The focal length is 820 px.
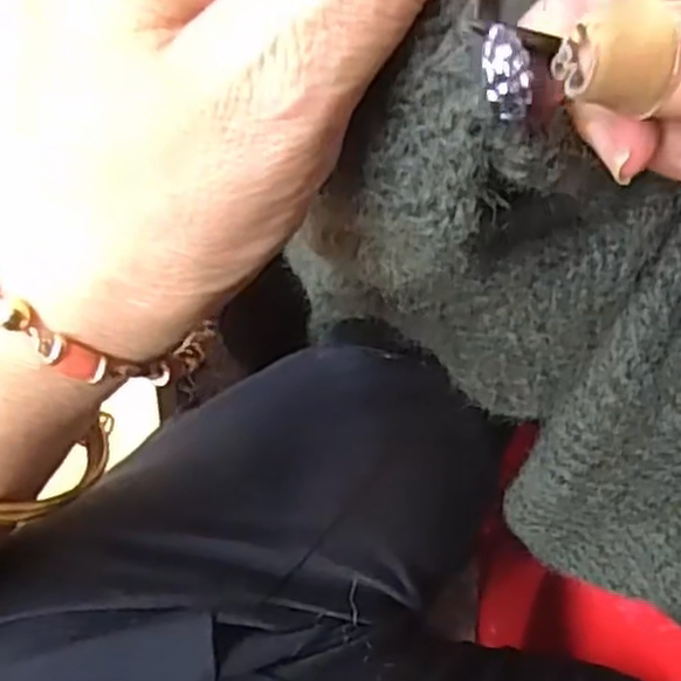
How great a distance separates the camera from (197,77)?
0.425ft

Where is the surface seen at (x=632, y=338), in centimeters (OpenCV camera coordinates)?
(9.1, -0.1, 24.8)

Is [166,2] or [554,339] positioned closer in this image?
[166,2]

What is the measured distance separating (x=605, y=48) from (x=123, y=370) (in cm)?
10.3

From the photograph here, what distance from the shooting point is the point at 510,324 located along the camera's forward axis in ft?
0.815

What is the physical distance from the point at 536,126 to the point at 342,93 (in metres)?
0.040

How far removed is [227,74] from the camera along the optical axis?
12.9 centimetres

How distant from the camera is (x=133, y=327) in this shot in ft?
0.513

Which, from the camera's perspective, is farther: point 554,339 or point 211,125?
point 554,339

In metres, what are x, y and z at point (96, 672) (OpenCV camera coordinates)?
(-0.054, 0.074, 0.186)

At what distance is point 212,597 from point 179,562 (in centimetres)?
1.5

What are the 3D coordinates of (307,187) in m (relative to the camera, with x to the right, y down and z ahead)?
(-0.005, -0.025, 0.144)

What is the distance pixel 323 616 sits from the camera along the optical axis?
8.87 inches

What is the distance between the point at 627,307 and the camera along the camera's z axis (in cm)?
24.8

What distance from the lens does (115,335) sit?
159 mm

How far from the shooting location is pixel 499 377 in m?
0.276

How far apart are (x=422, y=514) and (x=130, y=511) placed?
0.099m

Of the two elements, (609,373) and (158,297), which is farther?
(609,373)

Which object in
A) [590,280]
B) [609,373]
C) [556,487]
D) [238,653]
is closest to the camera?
[238,653]

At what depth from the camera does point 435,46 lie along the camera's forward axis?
0.470ft

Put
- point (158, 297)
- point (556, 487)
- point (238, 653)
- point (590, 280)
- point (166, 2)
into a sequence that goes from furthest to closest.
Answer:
point (556, 487), point (590, 280), point (238, 653), point (158, 297), point (166, 2)

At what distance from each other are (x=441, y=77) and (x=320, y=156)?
1.01 inches

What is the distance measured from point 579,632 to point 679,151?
367 millimetres
